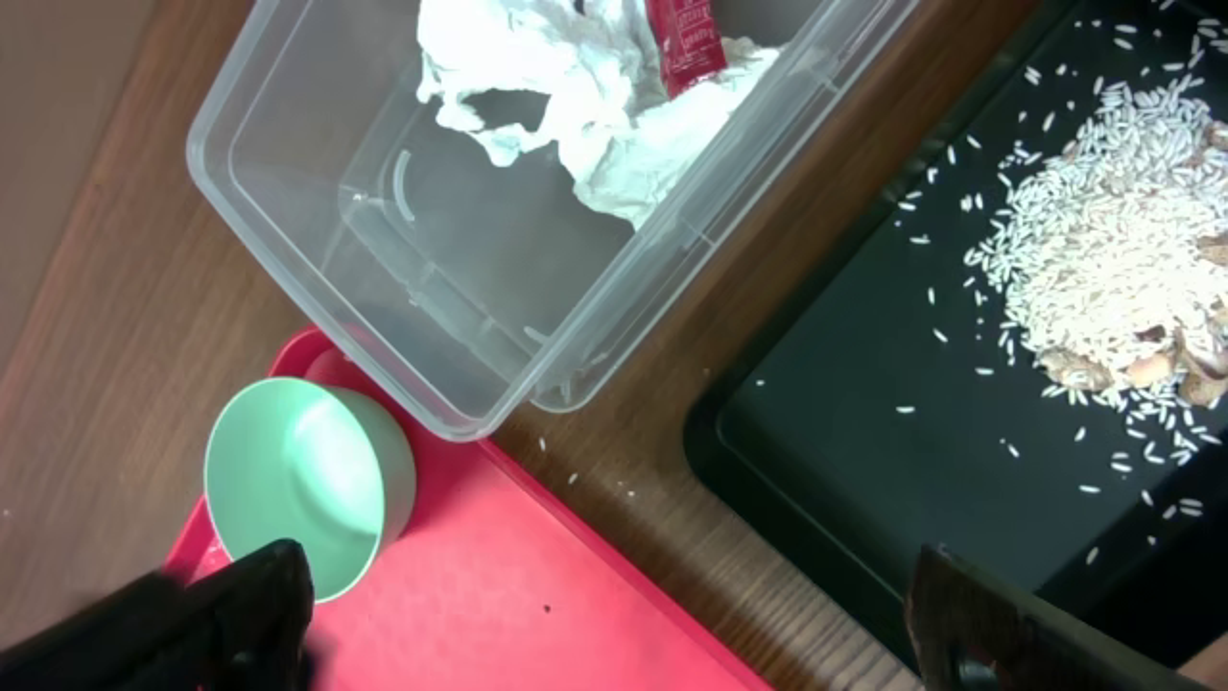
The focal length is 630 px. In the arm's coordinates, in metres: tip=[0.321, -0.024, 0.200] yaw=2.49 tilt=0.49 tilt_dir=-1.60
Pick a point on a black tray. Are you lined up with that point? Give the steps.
Black tray: at (858, 480)
Going straight down, the gripper lands at: (742, 403)
Offset right in the picture ≈ 0.052 m
Offset up in the picture ≈ -0.033 m
Picture right, in the arm's axes = (cos(yaw), sin(yaw)) = (cos(2.49), sin(2.49)) = (-0.795, 0.606)
Picture up, in the arm's axes = (-sin(yaw), cos(yaw)) = (-0.606, -0.795)
Move = offset right × picture right + offset up × picture up = 0.052 × (-0.795, 0.606) + (-0.033) × (-0.606, -0.795) = (-0.021, 0.058) m
New position = tip + move = (0.321, -0.024) + (-0.021, 0.058) = (0.300, 0.034) m
Distance to move = √((-0.021)² + 0.058²) = 0.062 m
Lined up (within 0.02 m)? 0.062 ≥ 0.02, so no
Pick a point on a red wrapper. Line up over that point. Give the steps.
Red wrapper: at (680, 70)
Going straight down, the gripper lands at: (742, 403)
Offset right in the picture ≈ -0.023 m
Offset up in the picture ≈ 0.142 m
Picture right, in the arm's axes = (cos(yaw), sin(yaw)) = (cos(2.49), sin(2.49)) = (-0.795, 0.606)
Picture up, in the arm's axes = (-sin(yaw), cos(yaw)) = (-0.606, -0.795)
Move = offset right × picture right + offset up × picture up = -0.023 × (-0.795, 0.606) + 0.142 × (-0.606, -0.795) = (-0.068, -0.127) m
New position = tip + move = (0.321, -0.024) + (-0.068, -0.127) = (0.253, -0.151) m
Distance to move = √((-0.068)² + (-0.127)²) = 0.144 m
Lined up before moving (within 0.02 m)? 0.144 ≥ 0.02, so no
